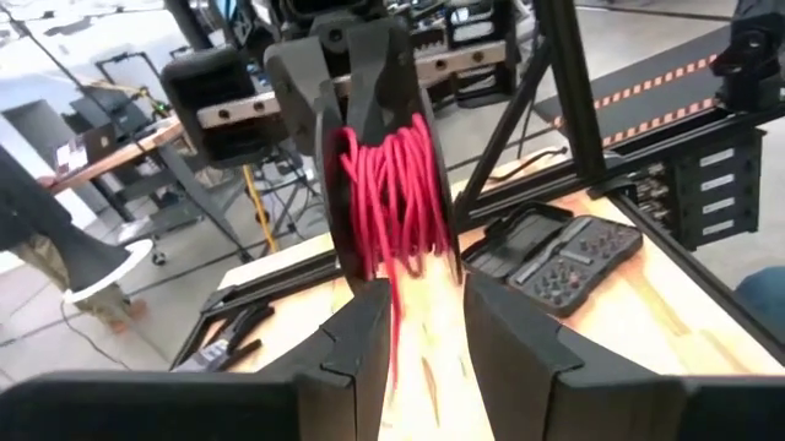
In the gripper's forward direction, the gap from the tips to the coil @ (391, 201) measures one inch.
